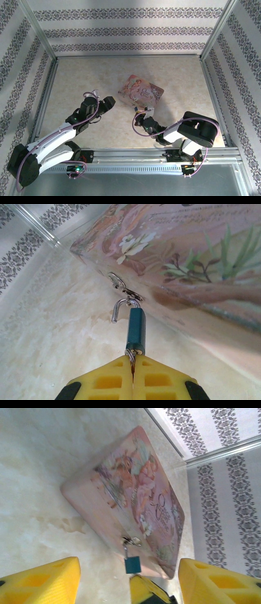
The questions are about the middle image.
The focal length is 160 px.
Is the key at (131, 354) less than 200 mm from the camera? Yes.
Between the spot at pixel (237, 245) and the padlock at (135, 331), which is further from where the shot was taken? The padlock at (135, 331).
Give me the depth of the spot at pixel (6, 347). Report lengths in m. About 0.366 m.
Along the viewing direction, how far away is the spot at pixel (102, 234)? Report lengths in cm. About 16.2 cm.
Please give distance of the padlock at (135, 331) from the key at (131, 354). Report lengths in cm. About 1.3 cm.
